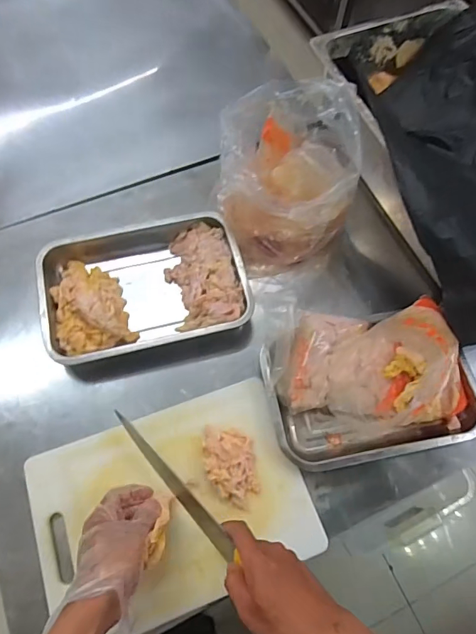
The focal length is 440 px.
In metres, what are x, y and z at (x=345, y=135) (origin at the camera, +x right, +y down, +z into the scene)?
(0.151, -0.255, 0.616)

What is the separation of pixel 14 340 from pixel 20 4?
0.735 metres

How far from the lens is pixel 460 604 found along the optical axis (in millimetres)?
1253

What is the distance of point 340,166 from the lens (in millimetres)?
672

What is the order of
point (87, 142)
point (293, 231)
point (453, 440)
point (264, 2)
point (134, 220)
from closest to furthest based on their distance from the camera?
point (453, 440)
point (293, 231)
point (134, 220)
point (87, 142)
point (264, 2)

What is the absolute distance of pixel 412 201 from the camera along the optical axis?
0.630 metres

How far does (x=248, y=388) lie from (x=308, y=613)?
285 millimetres

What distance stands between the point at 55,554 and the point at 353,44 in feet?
3.100

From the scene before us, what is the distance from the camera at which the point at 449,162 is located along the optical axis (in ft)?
2.574

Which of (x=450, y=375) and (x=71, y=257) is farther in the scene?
(x=71, y=257)

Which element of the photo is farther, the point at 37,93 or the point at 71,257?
the point at 37,93

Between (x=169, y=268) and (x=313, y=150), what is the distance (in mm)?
299

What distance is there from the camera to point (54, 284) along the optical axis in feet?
2.301

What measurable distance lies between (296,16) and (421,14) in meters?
1.431

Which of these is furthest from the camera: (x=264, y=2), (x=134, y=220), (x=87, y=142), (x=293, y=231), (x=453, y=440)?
(x=264, y=2)

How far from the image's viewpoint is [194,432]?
60.9 cm

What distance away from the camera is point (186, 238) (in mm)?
739

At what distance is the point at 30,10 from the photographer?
0.922m

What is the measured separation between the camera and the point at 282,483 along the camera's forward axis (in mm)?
596

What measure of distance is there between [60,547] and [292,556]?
300mm

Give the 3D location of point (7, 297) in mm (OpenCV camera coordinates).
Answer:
(-364, -30, 694)

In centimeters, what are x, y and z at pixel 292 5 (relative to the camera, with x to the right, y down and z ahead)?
(24.2, -139.1, 196.1)

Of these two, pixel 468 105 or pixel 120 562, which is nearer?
pixel 120 562
